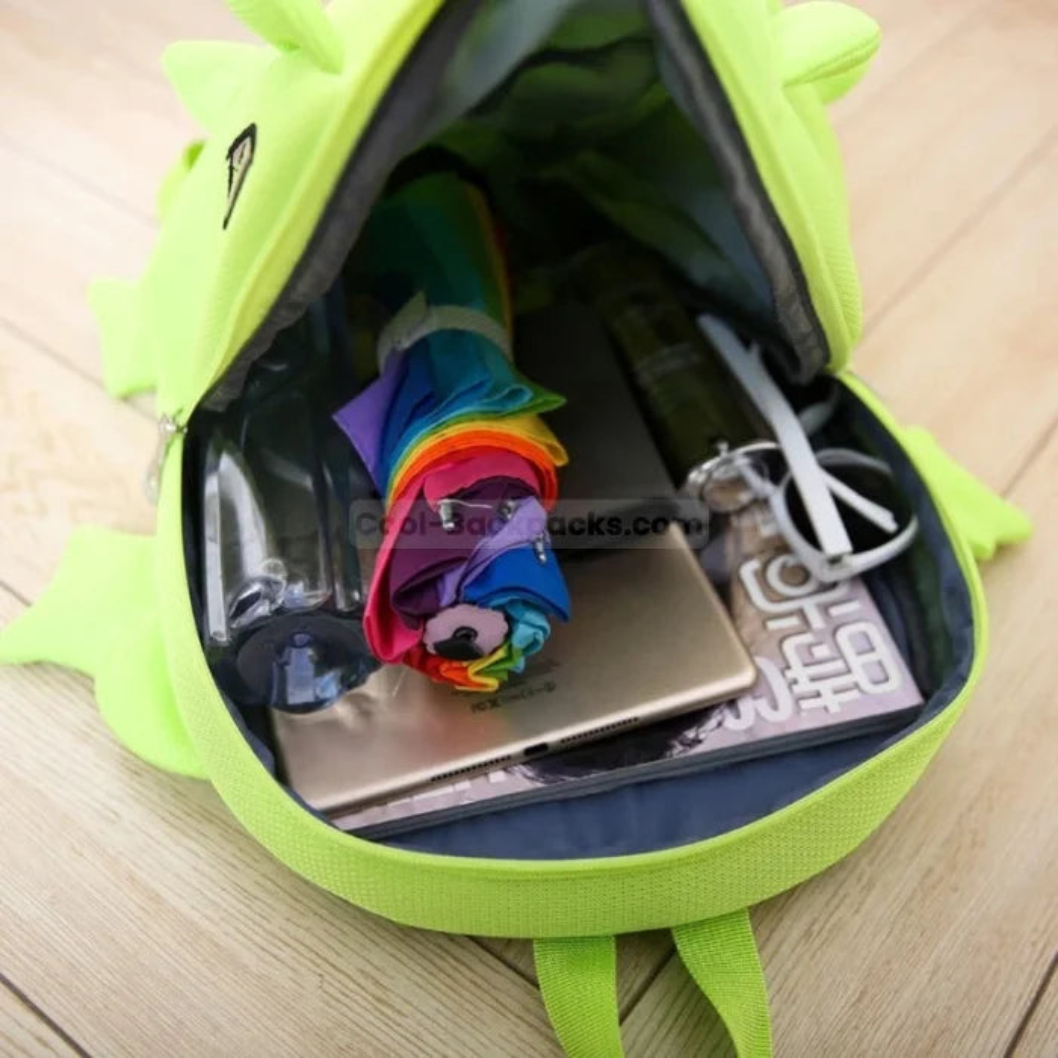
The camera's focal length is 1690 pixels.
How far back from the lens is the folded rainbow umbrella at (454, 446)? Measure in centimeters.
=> 47.2 centimeters.
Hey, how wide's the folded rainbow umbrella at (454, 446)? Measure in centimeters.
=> 5.5 centimeters.
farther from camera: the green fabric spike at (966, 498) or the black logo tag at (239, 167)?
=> The green fabric spike.
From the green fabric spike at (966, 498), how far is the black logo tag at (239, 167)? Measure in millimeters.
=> 258 millimeters.
